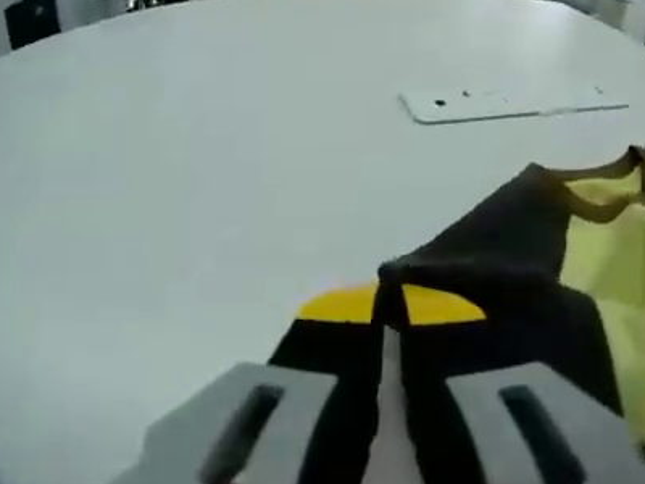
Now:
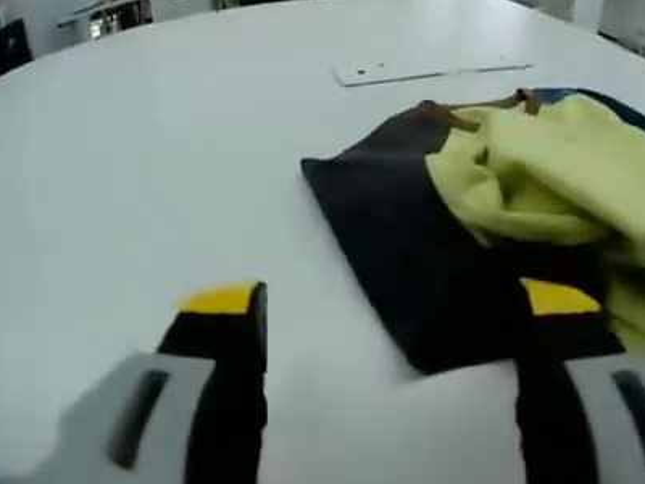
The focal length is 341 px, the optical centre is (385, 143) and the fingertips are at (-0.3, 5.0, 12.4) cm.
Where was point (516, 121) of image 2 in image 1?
out of view
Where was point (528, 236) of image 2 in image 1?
out of view
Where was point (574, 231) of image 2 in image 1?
out of view
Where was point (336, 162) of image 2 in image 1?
[434, 272]
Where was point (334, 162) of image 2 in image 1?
[431, 271]
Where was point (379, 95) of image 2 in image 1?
[464, 136]
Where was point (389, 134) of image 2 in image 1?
[493, 225]
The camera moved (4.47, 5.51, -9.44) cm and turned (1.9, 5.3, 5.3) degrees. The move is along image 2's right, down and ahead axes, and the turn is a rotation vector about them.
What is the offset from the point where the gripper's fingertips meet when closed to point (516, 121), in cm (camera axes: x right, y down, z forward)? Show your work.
Match in image 1: out of view, so can't triangulate
Depth: about 20.7 cm
Right of the camera: about 8.4 cm
Down from the camera: about -1.4 cm
Offset = (right, down, depth) - fingertips = (8.4, -1.4, 20.7) - (-0.3, 5.0, 12.4) = (8.7, -6.4, 8.3) cm
Between the fingers? no
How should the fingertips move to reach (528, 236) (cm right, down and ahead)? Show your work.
Match in image 1: out of view, so can't triangulate
Depth: about 14.8 cm
Right of the camera: about 6.8 cm
Down from the camera: about 4.4 cm
Offset = (right, down, depth) - fingertips = (6.8, 4.4, 14.8) - (-0.3, 5.0, 12.4) = (7.1, -0.6, 2.4) cm
Between the fingers? no
